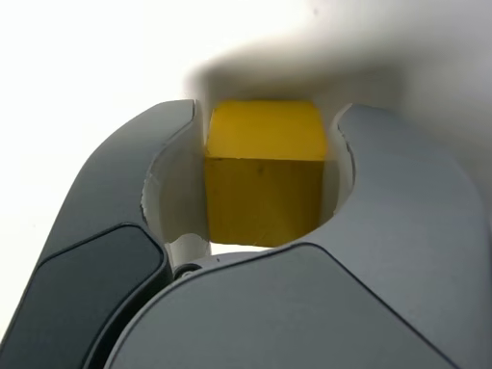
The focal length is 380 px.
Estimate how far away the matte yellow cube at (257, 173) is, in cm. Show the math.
Actual span ~ 3.6 cm
Edge pixels: (204, 172), (322, 175)
Span in pixels = sqrt((322 - 204)**2 + (175 - 172)**2) = 118 px
Distance from the camera = focal length * actual span / span in pixels = 380 * 3.6 / 118 = 11.6 cm
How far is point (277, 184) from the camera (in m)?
0.12
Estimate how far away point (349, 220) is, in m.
0.07
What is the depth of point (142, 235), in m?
0.07
